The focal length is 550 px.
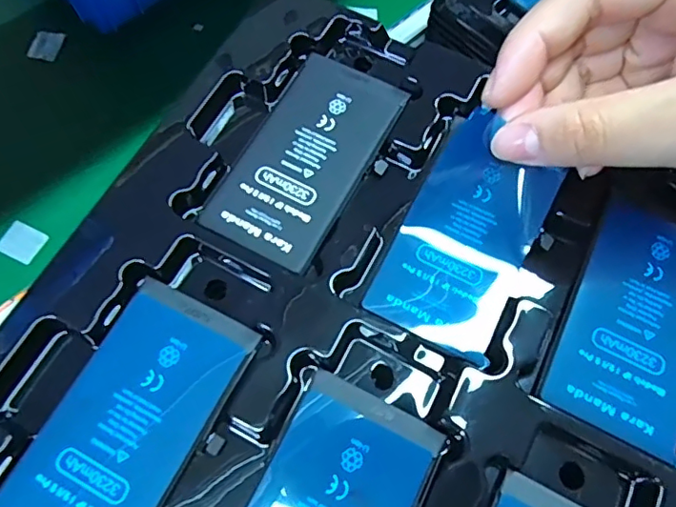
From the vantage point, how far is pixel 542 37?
163 mm

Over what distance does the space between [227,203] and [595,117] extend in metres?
0.120

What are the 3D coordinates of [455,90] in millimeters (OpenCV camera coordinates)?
(44, -61, 204)

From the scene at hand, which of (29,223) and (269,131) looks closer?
(269,131)

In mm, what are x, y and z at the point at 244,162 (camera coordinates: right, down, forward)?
(-34, -33, 200)

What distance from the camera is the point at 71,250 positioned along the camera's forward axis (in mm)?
179

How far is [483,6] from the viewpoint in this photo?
1.107 feet

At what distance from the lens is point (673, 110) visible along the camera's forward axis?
14.6 cm

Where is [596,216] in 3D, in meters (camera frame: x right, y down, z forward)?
(0.090, -0.013, 0.191)

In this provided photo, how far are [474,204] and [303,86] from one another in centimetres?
8.0

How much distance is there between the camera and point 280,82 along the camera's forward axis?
21.5 centimetres

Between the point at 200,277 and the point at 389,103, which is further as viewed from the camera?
the point at 389,103

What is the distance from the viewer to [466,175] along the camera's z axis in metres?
0.200

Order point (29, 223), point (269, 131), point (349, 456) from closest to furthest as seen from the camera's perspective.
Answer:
1. point (349, 456)
2. point (269, 131)
3. point (29, 223)

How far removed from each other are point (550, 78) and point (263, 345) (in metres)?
0.128

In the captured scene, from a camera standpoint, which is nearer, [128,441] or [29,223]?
[128,441]

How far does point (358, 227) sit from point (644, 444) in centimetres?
11.0

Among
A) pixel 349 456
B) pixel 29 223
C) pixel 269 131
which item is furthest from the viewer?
pixel 29 223

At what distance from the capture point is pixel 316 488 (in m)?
0.159

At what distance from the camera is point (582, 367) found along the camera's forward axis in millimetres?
174

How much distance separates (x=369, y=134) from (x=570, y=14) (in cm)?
7.6

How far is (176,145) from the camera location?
0.197 metres

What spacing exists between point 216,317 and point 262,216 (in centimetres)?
3.9
